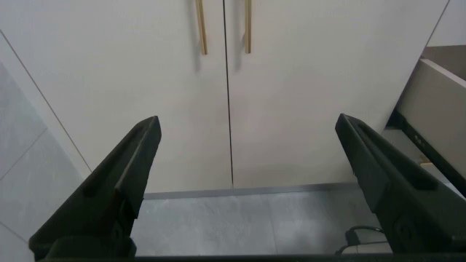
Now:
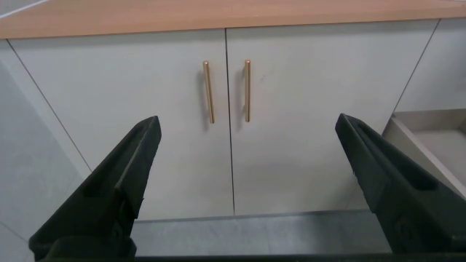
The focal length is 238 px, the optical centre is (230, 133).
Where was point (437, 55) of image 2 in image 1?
out of view
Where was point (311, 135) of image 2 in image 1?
[323, 79]
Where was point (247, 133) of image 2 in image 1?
[247, 73]
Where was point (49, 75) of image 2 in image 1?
out of view
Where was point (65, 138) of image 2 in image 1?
[26, 77]
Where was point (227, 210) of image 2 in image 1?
[225, 183]
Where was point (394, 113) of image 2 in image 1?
[425, 52]
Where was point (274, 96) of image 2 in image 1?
[281, 20]
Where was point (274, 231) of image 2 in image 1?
[278, 208]
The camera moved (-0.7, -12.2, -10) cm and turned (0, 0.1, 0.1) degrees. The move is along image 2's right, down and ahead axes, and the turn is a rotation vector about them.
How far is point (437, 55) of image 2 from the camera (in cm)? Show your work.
Match in image 1: out of view, so can't triangulate
Depth ≈ 48.5 cm
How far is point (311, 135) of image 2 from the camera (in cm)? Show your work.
Match in image 1: (323, 79)
Lens distortion: small
Corrected for the turn = (323, 79) rotated by (0, -0.1, -0.1) degrees = (322, 79)
Disparity in y = 79 - 135 = -56 px
Pixels from centre = 79 - 133 = -54 px
Depth = (focal length · move down - pixels from centre · move ahead) / disparity = (238 · (-12.2) - (-54) · (-10)) / (-56) = (-2903.6 - 540) / (-56) = -3443.6 / (-56) = 61.5 cm
